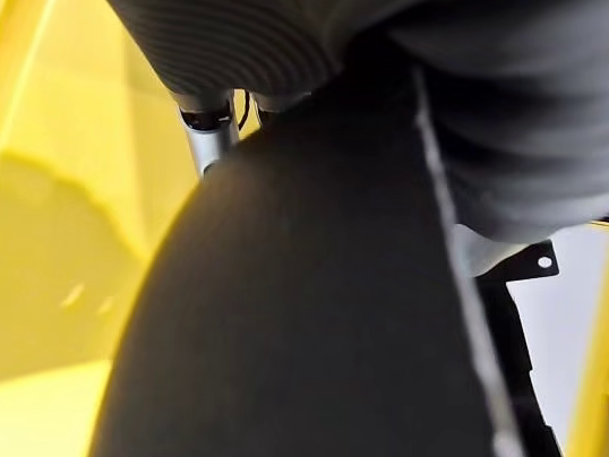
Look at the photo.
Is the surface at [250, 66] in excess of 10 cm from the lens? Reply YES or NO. NO.
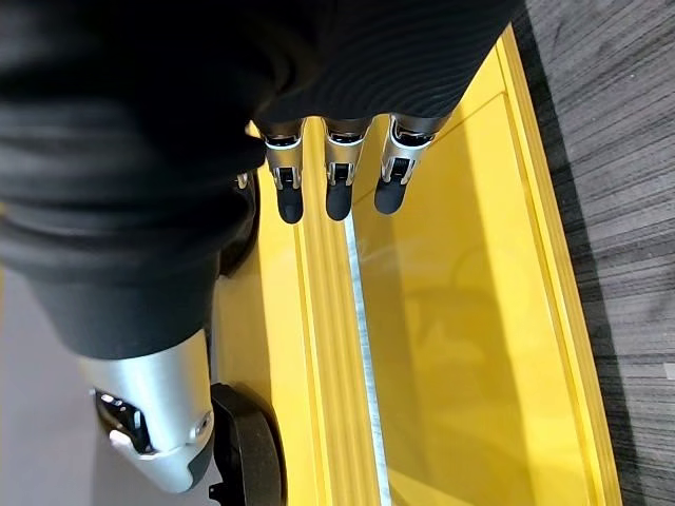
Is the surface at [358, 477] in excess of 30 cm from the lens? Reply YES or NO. NO.
